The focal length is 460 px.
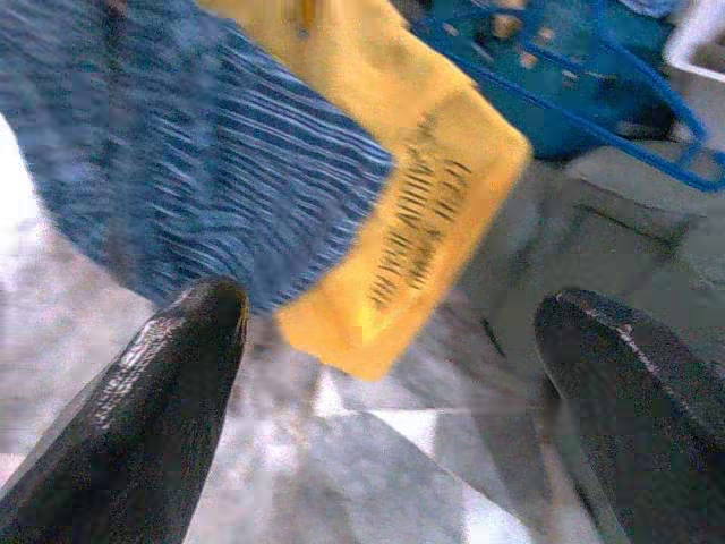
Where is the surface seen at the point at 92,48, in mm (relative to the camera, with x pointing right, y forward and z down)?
(-205, 342, -167)

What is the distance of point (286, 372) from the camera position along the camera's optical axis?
0.928 meters

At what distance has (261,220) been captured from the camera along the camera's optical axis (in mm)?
416

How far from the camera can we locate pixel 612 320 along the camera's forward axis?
0.078 meters

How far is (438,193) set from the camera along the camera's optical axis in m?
0.404

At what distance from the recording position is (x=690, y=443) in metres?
0.059

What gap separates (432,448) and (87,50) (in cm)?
79.0

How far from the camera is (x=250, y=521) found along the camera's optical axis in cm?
74.6

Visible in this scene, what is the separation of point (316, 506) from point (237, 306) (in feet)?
2.577

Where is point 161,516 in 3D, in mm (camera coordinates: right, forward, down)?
(-30, 67, 36)

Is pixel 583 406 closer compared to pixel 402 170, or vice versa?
pixel 583 406

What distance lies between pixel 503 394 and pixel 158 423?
95.9 cm

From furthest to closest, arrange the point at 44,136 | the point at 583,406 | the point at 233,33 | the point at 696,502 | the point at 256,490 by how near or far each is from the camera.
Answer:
1. the point at 256,490
2. the point at 44,136
3. the point at 233,33
4. the point at 583,406
5. the point at 696,502

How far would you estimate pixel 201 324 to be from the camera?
0.077m

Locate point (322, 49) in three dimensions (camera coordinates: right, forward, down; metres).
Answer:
(-0.033, 0.346, -0.167)

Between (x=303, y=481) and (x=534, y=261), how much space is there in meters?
0.569

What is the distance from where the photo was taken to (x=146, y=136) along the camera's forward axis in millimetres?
377

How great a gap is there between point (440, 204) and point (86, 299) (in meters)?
0.884

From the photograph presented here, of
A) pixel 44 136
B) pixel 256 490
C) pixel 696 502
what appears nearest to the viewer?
pixel 696 502

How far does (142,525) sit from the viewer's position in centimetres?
6.3

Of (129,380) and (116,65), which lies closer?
(129,380)

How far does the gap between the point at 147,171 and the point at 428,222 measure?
254 millimetres

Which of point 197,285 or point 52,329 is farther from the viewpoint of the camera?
point 52,329
